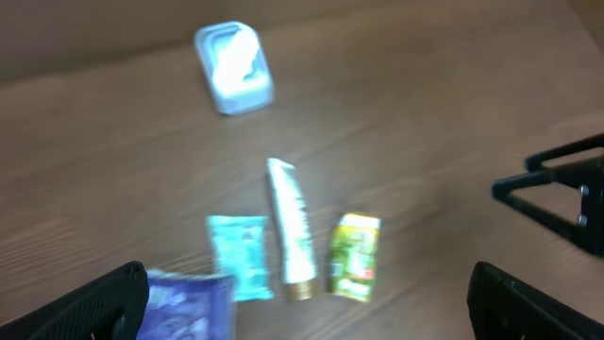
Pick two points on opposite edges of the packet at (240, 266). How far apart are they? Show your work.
True size ~ 12.2 cm
Edge pixels: (236, 217), (243, 300)
Size in the image = sqrt((243 - 236)**2 + (300 - 217)**2) = 83 px
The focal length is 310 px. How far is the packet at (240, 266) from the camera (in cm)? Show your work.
Distance = focal length * true size / size in the image = 310 * 12.2 / 83 = 45.6 cm
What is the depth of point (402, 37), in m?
0.646
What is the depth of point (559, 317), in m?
0.061
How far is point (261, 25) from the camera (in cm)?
60.5
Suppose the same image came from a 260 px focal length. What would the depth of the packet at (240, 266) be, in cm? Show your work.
Distance = focal length * true size / size in the image = 260 * 12.2 / 83 = 38.2 cm
